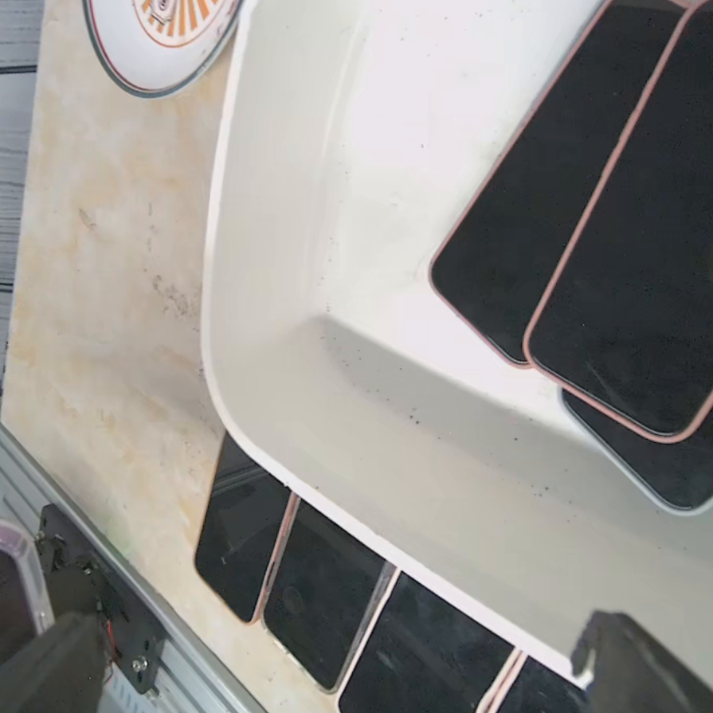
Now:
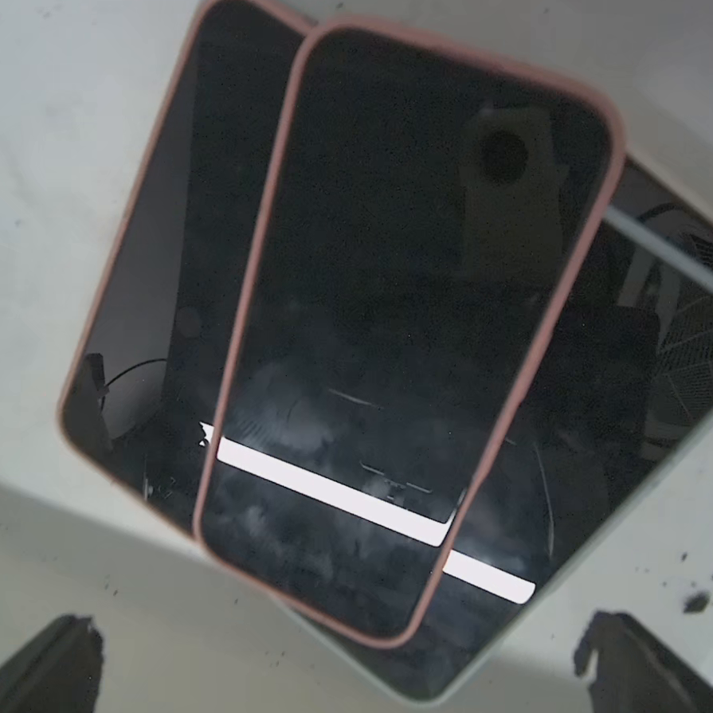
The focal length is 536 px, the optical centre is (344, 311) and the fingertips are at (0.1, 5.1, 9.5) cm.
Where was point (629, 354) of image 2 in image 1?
out of view
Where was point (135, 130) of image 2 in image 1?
[524, 87]
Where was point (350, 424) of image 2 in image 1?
[670, 257]
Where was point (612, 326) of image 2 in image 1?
out of view
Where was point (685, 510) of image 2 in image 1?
out of view
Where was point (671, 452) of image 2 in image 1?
out of view
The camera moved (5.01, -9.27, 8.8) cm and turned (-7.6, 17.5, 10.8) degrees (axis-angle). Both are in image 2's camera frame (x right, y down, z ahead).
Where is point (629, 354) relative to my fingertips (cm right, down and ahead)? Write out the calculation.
Match in image 1: out of view, so can't triangulate
Estimated depth ≈ 13.0 cm
Right of the camera = (x - centre x) · depth / focal length = (629 - 344) · 13.0 / 536 = 6.9 cm
Down from the camera = (y - centre y) · depth / focal length = (354 - 311) · 13.0 / 536 = 1.0 cm
Offset = (right, down, depth) - fingertips = (6.9, 1.0, 13.0) - (0.1, 5.1, 9.5) = (6.8, -4.1, 3.5) cm
Between the fingers? no
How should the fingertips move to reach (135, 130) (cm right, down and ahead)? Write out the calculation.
Match in image 1: (524, 87)
Lens distortion: small
With the camera's turn undone = (524, 87) rotated by (7.6, -17.5, -10.8) degrees = (309, -6)
Disparity in x = 309 - 135 = 174 px
Pixels from centre = 309 - 344 = -35 px
Depth = (focal length · move right - pixels from centre · move ahead) / disparity = (536 · 5.01 - (-35) · 8.8) / 174 = (2685.36 - (-308)) / 174 = 2993.36 / 174 = 17.2 cm
Right of the camera ≈ -6.7 cm
Down from the camera ≈ -5.4 cm
Offset = (right, down, depth) - fingertips = (-6.7, -5.4, 17.2) - (0.1, 5.1, 9.5) = (-6.8, -10.5, 7.7) cm
Between the fingers? no
